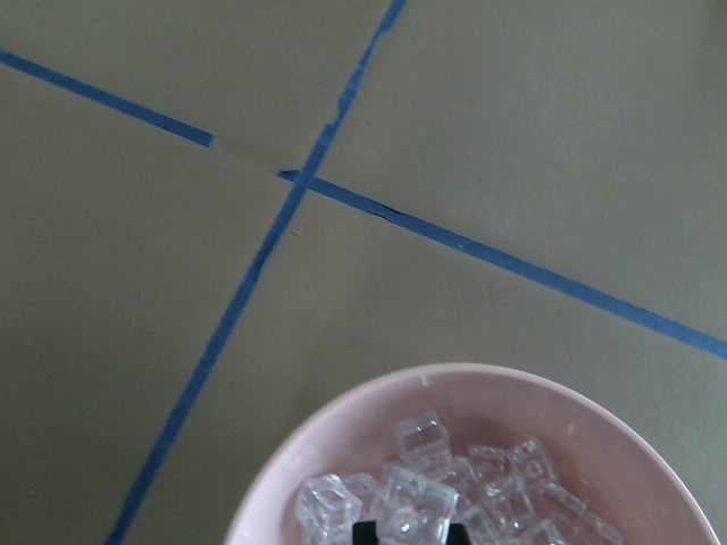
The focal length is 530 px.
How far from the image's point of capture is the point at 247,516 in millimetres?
213

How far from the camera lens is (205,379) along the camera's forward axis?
0.322 m

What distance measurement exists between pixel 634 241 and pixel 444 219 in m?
0.122

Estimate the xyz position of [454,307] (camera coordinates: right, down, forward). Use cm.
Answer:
(5.6, 2.3, 32.9)

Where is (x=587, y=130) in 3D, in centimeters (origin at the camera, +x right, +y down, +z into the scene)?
(15.3, -9.7, 36.1)

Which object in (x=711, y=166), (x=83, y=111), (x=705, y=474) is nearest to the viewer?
(x=705, y=474)

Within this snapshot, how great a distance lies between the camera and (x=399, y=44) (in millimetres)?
386

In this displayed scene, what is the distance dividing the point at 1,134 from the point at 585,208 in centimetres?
41.1

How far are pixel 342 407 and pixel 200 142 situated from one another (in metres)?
0.233

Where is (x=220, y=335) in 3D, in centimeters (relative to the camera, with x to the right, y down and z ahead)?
(-9.0, 4.1, 32.9)

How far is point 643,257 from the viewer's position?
0.335m

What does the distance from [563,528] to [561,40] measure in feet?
1.062

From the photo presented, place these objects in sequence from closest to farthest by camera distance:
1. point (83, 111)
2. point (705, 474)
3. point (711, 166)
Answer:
1. point (705, 474)
2. point (711, 166)
3. point (83, 111)

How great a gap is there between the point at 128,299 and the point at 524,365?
9.93 inches

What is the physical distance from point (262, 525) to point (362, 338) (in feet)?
0.408

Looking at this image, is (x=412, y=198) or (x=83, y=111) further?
(x=83, y=111)

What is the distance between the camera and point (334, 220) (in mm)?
348

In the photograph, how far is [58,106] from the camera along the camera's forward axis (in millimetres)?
382

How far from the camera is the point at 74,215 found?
356 mm

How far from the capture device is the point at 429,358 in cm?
32.1

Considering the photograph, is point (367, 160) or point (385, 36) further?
point (385, 36)

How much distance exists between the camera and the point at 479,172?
0.355 meters

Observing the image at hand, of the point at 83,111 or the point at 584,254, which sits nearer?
the point at 584,254
